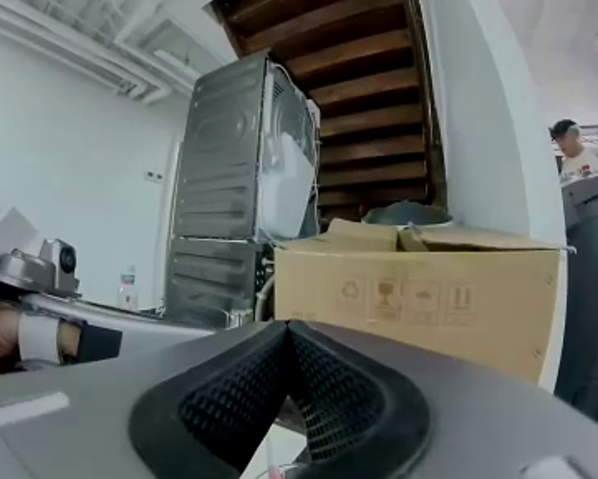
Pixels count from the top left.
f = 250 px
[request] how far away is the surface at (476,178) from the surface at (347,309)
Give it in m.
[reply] 1.02
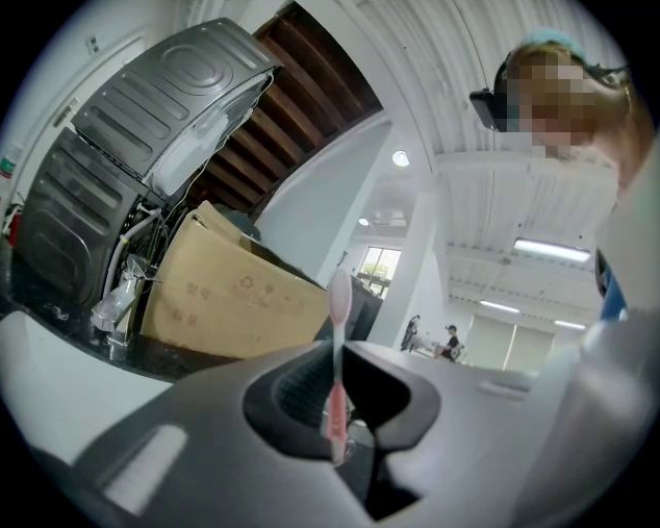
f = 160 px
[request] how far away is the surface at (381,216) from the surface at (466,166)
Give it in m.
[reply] 1.78
